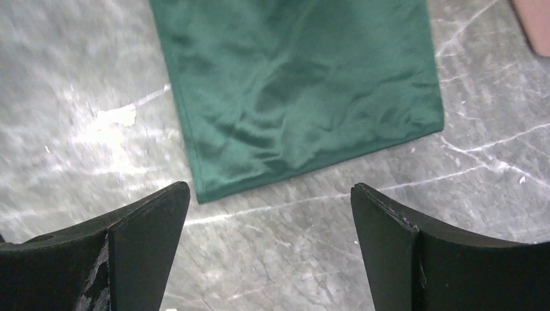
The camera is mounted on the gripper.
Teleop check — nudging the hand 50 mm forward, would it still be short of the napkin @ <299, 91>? Yep.
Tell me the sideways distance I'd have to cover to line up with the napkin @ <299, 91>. My estimate is 0.9 in right.
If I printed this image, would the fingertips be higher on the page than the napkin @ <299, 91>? Nope.
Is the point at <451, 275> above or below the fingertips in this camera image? The point at <451, 275> appears below the fingertips in the camera image.
